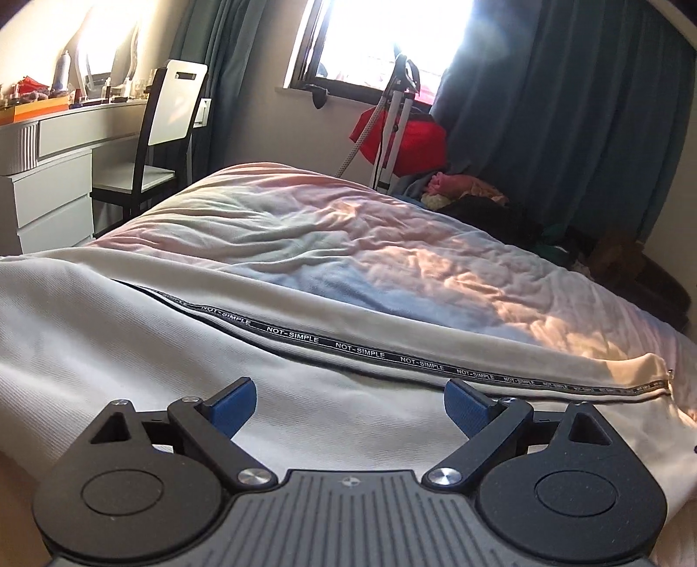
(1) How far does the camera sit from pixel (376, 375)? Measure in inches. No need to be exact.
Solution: around 10 in
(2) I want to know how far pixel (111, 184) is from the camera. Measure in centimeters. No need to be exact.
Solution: around 103 cm
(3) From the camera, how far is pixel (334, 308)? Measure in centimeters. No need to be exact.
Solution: around 31 cm
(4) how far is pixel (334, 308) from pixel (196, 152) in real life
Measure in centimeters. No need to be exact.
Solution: around 176 cm
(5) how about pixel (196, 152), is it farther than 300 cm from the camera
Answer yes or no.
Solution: no
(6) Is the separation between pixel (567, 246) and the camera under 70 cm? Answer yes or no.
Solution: no
